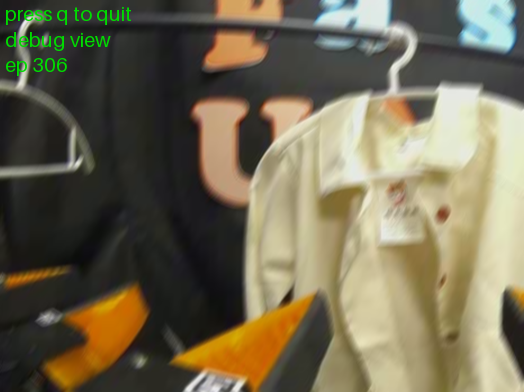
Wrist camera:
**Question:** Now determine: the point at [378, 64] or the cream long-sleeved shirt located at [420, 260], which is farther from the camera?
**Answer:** The point at [378, 64].

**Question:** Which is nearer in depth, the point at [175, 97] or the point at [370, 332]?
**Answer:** The point at [370, 332].

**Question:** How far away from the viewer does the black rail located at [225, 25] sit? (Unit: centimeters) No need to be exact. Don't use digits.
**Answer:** Thirty-six centimetres.

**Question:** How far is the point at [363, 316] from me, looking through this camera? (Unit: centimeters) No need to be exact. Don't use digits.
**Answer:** Thirty-nine centimetres.

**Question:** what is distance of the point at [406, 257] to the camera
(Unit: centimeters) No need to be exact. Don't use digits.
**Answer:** Forty-one centimetres.

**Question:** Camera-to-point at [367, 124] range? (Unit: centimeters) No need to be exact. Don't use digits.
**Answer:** Forty-two centimetres.

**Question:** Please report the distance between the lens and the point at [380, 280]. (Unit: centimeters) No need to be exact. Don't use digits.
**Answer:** Forty centimetres.

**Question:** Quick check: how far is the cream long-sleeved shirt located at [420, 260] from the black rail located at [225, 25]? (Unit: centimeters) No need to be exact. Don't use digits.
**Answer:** Thirty-eight centimetres.

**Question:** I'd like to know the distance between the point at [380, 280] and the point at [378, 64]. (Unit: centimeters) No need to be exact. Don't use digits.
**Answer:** Seventy-four centimetres.

